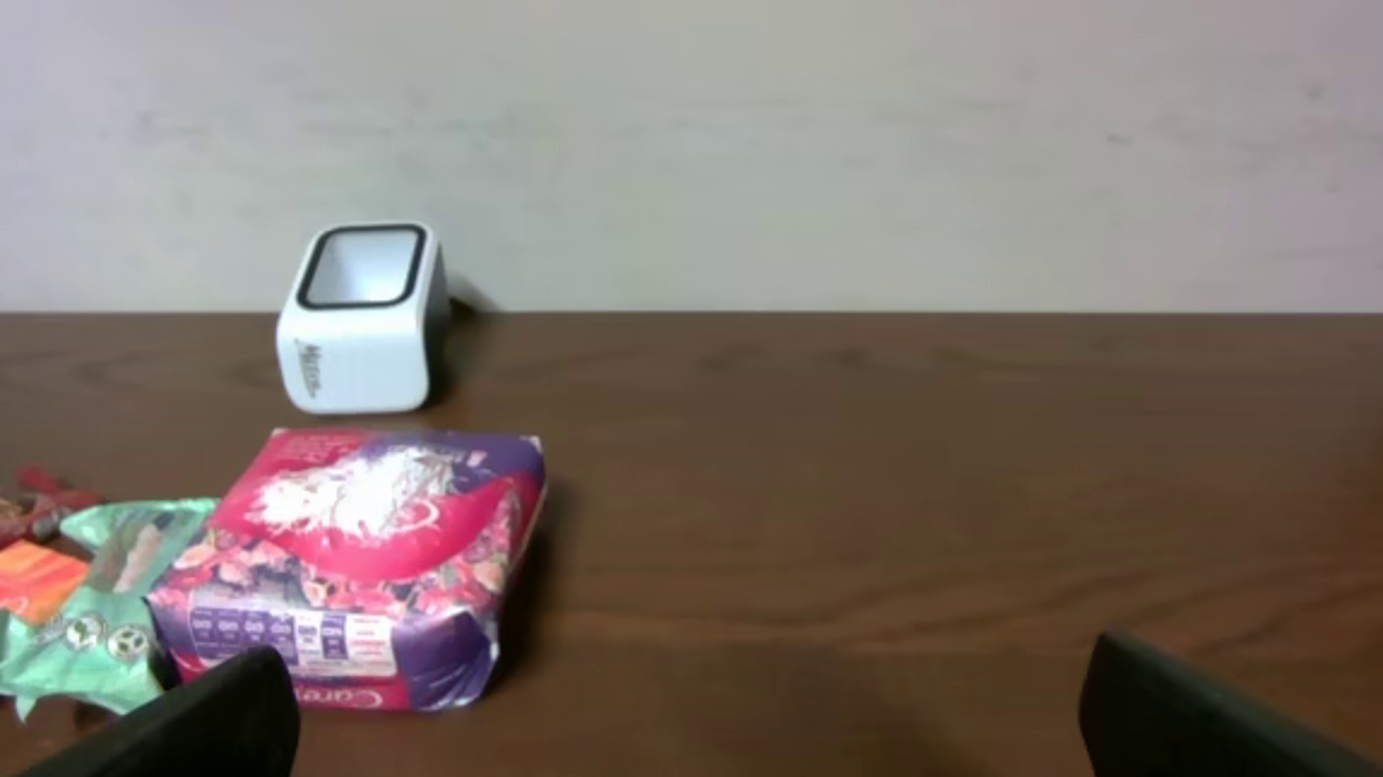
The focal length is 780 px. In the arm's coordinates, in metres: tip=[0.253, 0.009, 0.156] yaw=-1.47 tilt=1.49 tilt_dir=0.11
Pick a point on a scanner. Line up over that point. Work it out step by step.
Scanner: at (359, 316)
Going straight down, the gripper lands: below the picture
Gap right in the picture ≈ -0.192 m
Gap up in the picture ≈ 0.362 m
Picture right, in the arm's axes = (cos(yaw), sin(yaw)) = (cos(-1.47), sin(-1.47)) = (0.101, -0.995)
Picture up, in the arm's axes = (-sin(yaw), cos(yaw)) = (0.995, 0.101)
Move = gap right · picture right + gap up · picture up = -0.192 · (0.101, -0.995) + 0.362 · (0.995, 0.101) = (0.341, 0.228) m
New position = tip + move = (0.253, 0.009) + (0.341, 0.228) = (0.594, 0.237) m
Distance to move = √(0.341² + 0.228²) = 0.410 m
Lined up before moving (within 0.02 m)? 0.410 ≥ 0.02, so no
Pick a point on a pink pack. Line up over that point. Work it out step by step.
Pink pack: at (359, 566)
Going straight down, the gripper lands: below the picture
Gap right in the picture ≈ -0.117 m
Gap up in the picture ≈ 0.152 m
Picture right, in the arm's axes = (cos(yaw), sin(yaw)) = (cos(-1.47), sin(-1.47)) = (0.101, -0.995)
Picture up, in the arm's axes = (-sin(yaw), cos(yaw)) = (0.995, 0.101)
Move = gap right · picture right + gap up · picture up = -0.117 · (0.101, -0.995) + 0.152 · (0.995, 0.101) = (0.139, 0.132) m
New position = tip + move = (0.253, 0.009) + (0.139, 0.132) = (0.392, 0.141) m
Distance to move = √(0.139² + 0.132²) = 0.192 m
Lined up before moving (within 0.02 m)? 0.192 ≥ 0.02, so no
